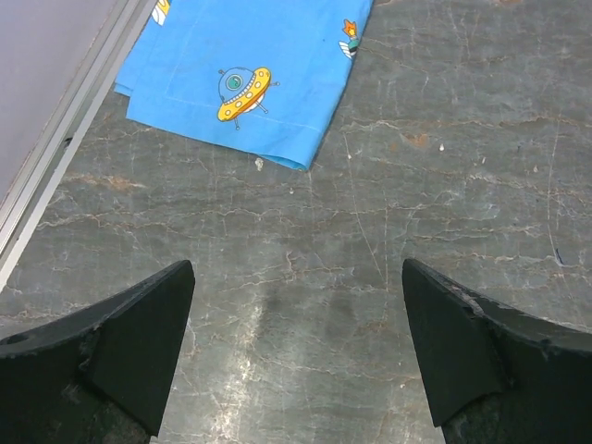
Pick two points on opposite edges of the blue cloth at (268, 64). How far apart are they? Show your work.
Actual span: about 18.1 cm
Opposite edges: (144, 28), (344, 87)
Apparent span = sqrt((344 - 144)^2 + (87 - 28)^2) = 209 px
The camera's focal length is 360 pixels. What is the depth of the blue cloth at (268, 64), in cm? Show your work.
Distance from the camera = focal length * actual span / apparent span = 360 * 18.1 / 209 = 31.2 cm
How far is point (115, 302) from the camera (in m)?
0.10
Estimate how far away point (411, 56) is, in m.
0.30
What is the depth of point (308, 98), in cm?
28.4
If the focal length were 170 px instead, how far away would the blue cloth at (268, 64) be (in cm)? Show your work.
Distance from the camera = focal length * actual span / apparent span = 170 * 18.1 / 209 = 14.7 cm
